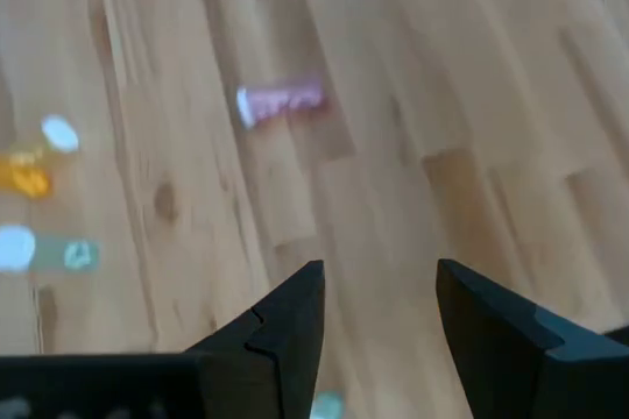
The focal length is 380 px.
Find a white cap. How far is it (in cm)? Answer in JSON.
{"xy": [11, 242], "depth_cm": 29.4}
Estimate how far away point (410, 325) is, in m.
0.259
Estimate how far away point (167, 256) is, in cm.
28.2
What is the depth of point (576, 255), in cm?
25.8
